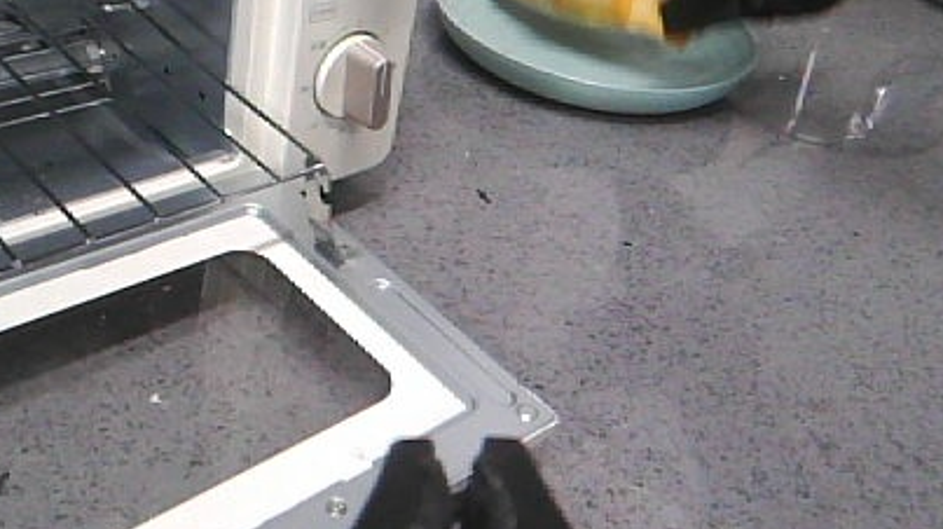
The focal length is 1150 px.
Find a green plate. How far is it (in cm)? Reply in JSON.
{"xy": [588, 66], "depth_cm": 67.0}
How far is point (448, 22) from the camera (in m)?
0.662
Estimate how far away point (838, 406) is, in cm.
45.5
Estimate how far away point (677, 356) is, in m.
0.466
